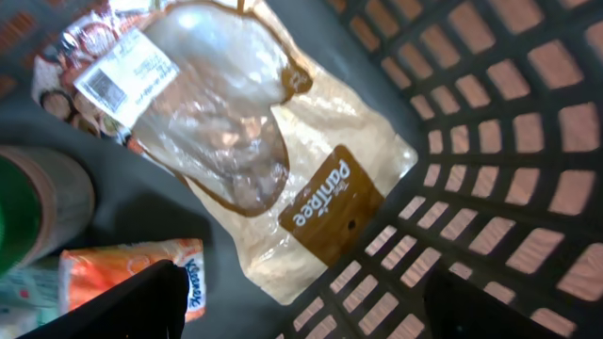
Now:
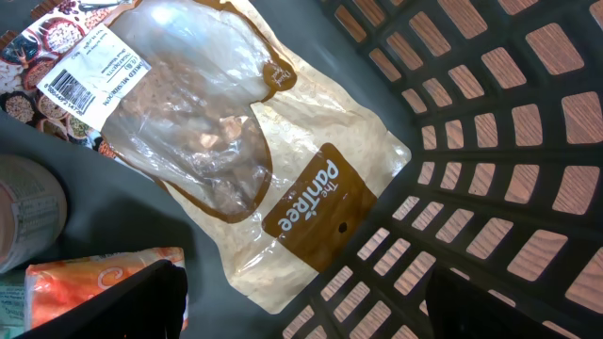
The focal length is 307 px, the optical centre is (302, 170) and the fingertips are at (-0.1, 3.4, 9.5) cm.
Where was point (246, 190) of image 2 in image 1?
[264, 187]
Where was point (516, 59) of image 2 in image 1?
[521, 71]
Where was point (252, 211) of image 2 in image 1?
[269, 206]
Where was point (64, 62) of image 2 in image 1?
[100, 64]
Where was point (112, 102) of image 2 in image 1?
[143, 101]
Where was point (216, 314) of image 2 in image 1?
[230, 303]
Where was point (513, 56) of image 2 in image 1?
[518, 68]
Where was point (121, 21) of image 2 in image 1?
[154, 27]
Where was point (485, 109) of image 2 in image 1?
[490, 117]
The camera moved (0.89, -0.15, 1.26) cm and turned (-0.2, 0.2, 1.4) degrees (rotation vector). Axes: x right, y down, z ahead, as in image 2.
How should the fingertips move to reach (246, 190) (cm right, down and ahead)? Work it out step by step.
Same point in image 1: (264, 187)
Lens distortion: small
Corrected for the turn = (264, 187) rotated by (0.2, -0.2, -1.4) degrees = (263, 187)
Parallax in x = 263 - 246 = 17 px
Pixels from centre = 263 - 302 = -39 px
Depth = (focal length * move right - pixels from centre * move ahead) / parallax = (307 * 0.89 - (-39) * 1.26) / 17 = (273.23 - (-49.14)) / 17 = 322.37 / 17 = 19.0 cm
Right of the camera = (x - centre x) * depth / focal length = (246 - 302) * 19.0 / 307 = -3.5 cm
Down from the camera = (y - centre y) * depth / focal length = (190 - 170) * 19.0 / 307 = 1.2 cm
From the fingertips = (right, down, depth) - fingertips = (-3.5, 1.2, 19.0) - (-0.1, 3.4, 9.5) = (-3.4, -2.2, 9.5) cm
If I closed now, would that point be between the fingertips? no
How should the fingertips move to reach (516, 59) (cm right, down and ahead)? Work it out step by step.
Same point in image 1: (521, 71)
Lens distortion: small
Corrected for the turn = (521, 71) rotated by (0.2, -0.2, -1.4) degrees = (517, 65)
Parallax in y = 65 - 59 = 6 px, too small to triangulate
Depth by eye: about 13.5 cm
Right of the camera: about 9.6 cm
Down from the camera: about -4.9 cm
From the fingertips = (right, down, depth) - fingertips = (9.6, -4.9, 13.5) - (-0.1, 3.4, 9.5) = (9.7, -8.3, 4.0) cm
If I closed now, would that point be between the fingertips? no
